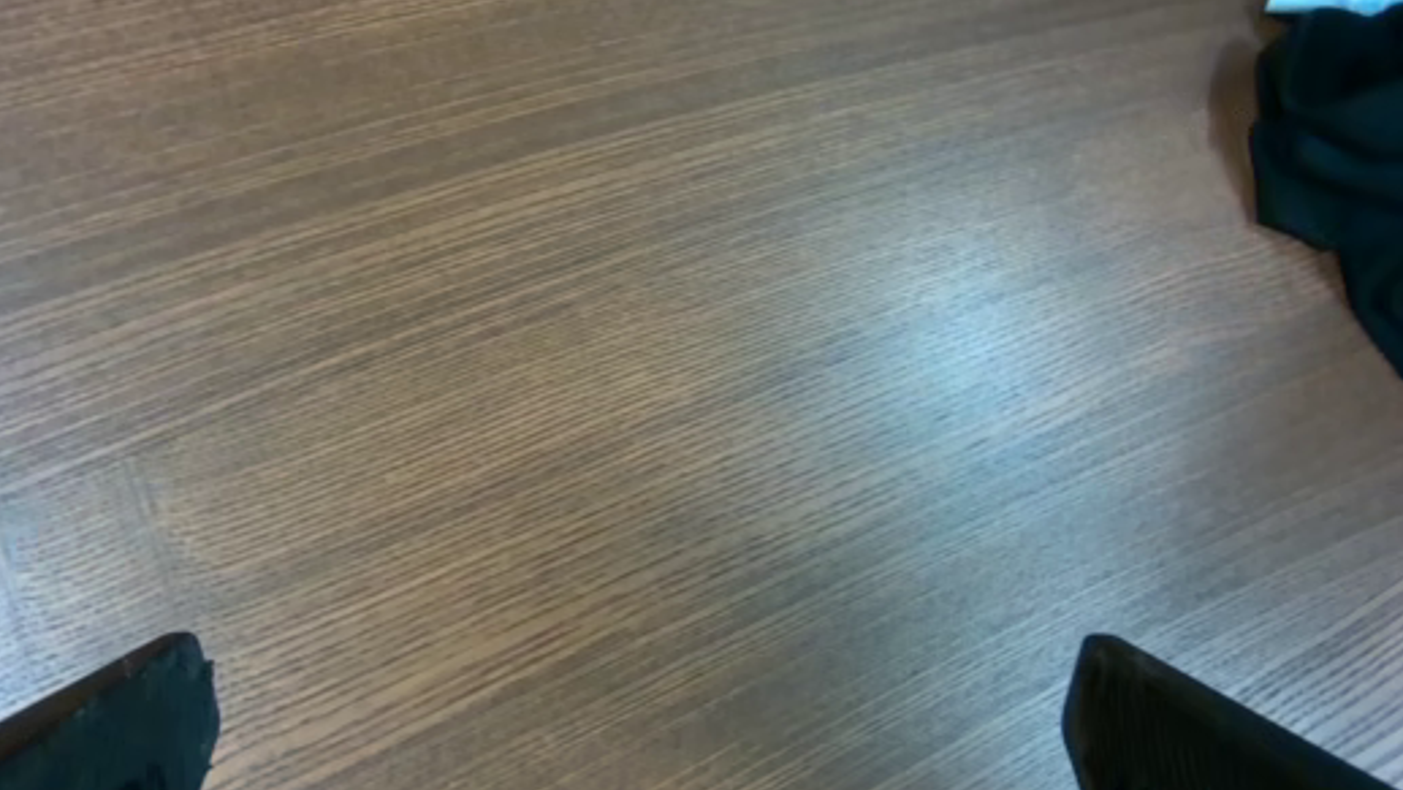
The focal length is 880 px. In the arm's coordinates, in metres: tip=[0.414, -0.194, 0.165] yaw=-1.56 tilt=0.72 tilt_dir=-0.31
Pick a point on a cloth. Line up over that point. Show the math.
Cloth: pixel (1385, 128)
Where the gripper would land: (484, 600)
Error right in the picture ≈ 0.344 m
Error up in the picture ≈ 0.181 m
Picture right, in the arm's axes = (cos(yaw), sin(yaw)) = (cos(-1.56), sin(-1.56)) = (0.011, -1.000)
Picture up, in the arm's axes = (-sin(yaw), cos(yaw)) = (1.000, 0.011)
Move = error right * picture right + error up * picture up = 0.344 * (0.011, -1.000) + 0.181 * (1.000, 0.011) = (0.185, -0.342) m
Goal = tip + move = (0.414, -0.194) + (0.185, -0.342) = (0.599, -0.536) m
Distance to move = sqrt(0.185^2 + (-0.342)^2) = 0.389 m
Already lined up (within 0.02 m)? 0.389 >= 0.02, so no
